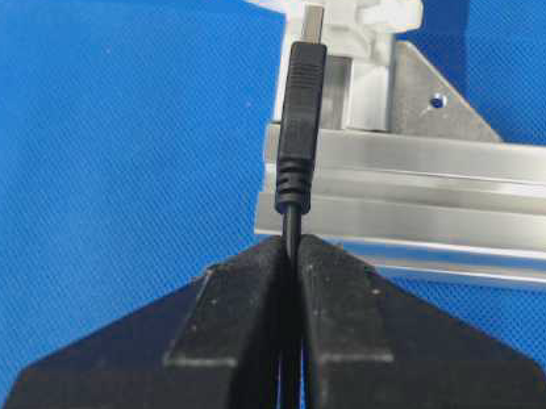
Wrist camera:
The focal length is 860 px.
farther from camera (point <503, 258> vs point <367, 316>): point <503, 258>
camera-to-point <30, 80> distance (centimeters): 26.2
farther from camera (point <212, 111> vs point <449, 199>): point <212, 111>
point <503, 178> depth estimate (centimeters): 21.1
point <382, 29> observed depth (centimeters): 22.2
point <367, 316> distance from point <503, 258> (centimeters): 11.4
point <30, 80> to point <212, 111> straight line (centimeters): 5.7
